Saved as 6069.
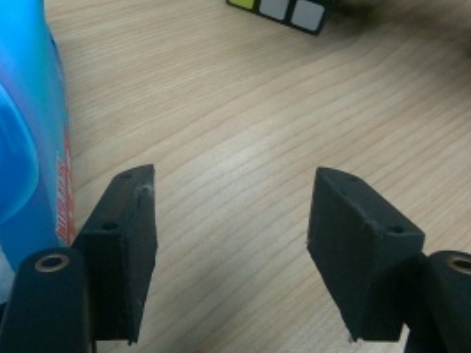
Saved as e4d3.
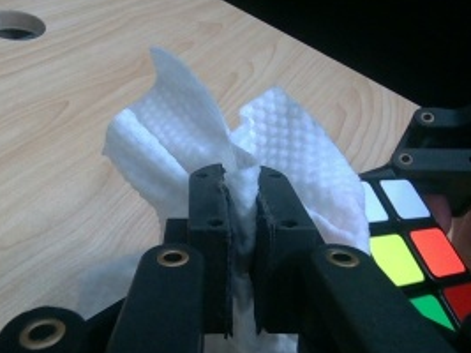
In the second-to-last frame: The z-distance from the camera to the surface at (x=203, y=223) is 142 millimetres.
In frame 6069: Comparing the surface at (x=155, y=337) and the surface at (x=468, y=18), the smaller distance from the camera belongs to the surface at (x=155, y=337).
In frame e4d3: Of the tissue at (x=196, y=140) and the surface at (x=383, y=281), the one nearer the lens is the surface at (x=383, y=281).
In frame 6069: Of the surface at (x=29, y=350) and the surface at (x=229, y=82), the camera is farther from the surface at (x=229, y=82).
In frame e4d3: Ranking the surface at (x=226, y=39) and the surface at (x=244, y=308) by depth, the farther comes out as the surface at (x=226, y=39).
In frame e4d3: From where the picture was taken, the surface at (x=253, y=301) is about 91 millimetres away.
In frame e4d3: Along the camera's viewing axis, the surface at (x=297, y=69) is 414 millimetres out.
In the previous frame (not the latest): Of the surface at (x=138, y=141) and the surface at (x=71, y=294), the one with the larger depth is the surface at (x=138, y=141).
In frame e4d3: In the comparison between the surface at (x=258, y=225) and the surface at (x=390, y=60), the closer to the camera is the surface at (x=258, y=225).
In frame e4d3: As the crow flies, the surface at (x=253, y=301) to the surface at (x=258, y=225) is 19 millimetres.
